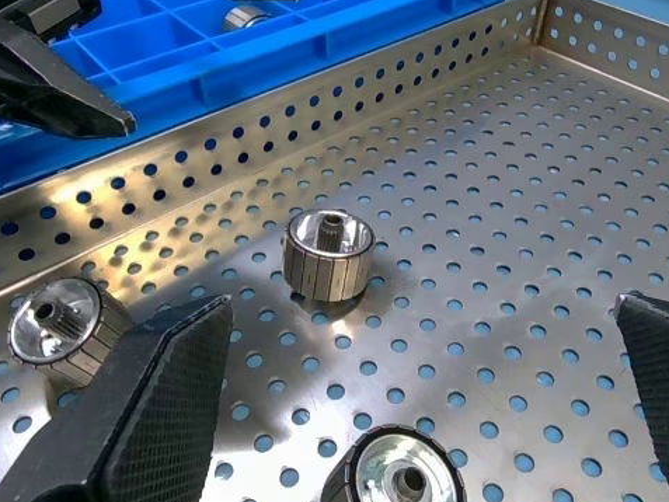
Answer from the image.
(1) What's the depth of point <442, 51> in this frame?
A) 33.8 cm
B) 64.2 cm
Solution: A
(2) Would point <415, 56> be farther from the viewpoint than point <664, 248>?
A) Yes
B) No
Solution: A
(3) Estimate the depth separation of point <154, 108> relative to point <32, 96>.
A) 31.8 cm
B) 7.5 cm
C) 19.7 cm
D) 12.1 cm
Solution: D
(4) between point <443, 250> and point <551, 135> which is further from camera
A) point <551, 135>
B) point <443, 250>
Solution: A
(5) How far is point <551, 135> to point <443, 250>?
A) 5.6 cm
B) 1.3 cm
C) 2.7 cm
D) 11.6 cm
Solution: D
